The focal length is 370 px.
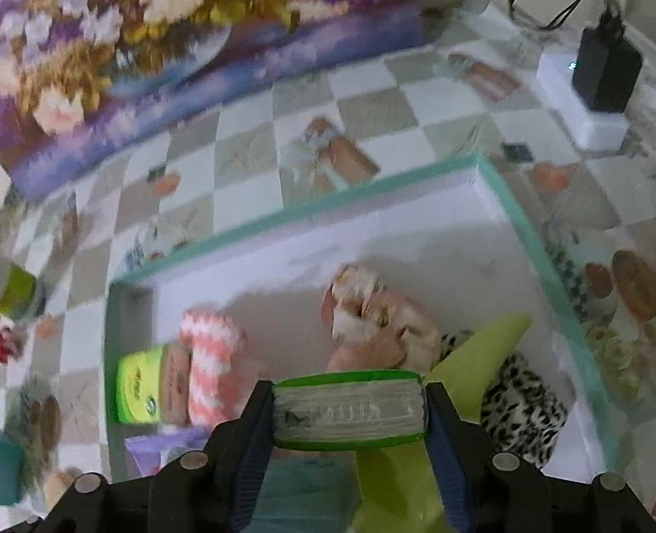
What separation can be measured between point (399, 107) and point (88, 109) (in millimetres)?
372

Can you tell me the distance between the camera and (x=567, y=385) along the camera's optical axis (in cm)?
17.3

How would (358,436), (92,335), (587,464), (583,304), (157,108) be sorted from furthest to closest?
1. (157,108)
2. (92,335)
3. (583,304)
4. (587,464)
5. (358,436)

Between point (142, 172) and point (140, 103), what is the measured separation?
0.093 meters

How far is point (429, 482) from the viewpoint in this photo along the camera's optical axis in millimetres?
142

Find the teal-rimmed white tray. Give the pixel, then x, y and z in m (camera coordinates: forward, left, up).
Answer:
(339, 200), at (0.248, -0.008, 0.045)

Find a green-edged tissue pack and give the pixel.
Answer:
(349, 410)

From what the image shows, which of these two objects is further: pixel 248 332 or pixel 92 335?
pixel 92 335

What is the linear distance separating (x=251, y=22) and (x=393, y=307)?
33.6 cm

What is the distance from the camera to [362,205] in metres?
0.254

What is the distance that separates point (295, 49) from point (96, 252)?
0.986 feet

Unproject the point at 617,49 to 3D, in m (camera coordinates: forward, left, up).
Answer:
(0.174, -0.206, 0.165)

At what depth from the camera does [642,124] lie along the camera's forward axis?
25.0 centimetres

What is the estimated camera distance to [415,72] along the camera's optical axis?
1.096 feet

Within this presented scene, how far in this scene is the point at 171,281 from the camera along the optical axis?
0.279m

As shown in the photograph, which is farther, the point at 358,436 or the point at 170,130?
the point at 170,130

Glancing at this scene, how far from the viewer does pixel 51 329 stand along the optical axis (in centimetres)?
30.6

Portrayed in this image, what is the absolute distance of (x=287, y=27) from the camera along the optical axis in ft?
1.111

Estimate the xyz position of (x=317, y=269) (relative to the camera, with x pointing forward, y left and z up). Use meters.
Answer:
(0.251, 0.007, -0.002)
